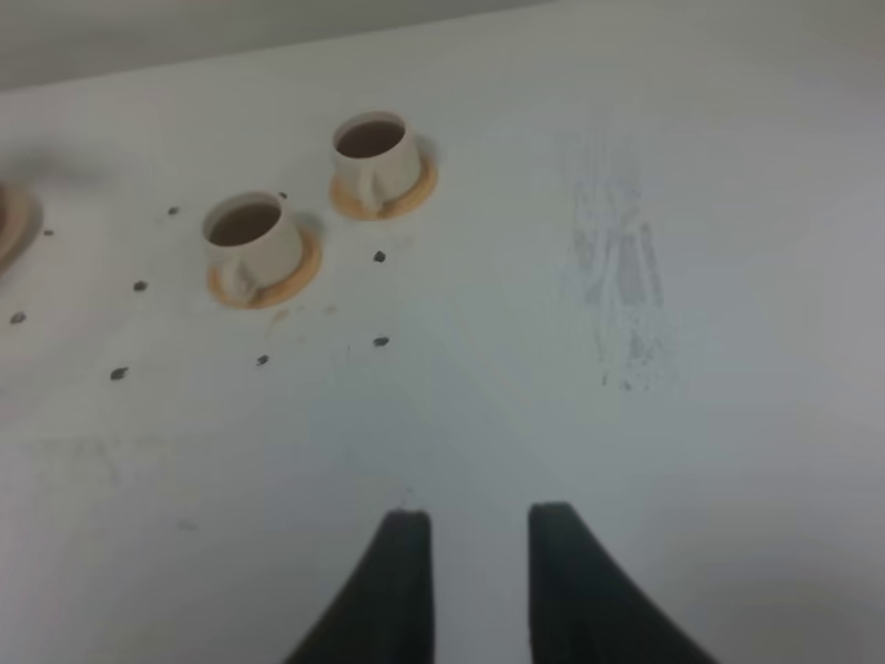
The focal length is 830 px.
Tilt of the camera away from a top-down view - 42°
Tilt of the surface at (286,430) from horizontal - 0°
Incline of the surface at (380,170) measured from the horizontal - 88°
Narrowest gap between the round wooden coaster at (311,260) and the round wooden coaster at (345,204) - 1.1 inches
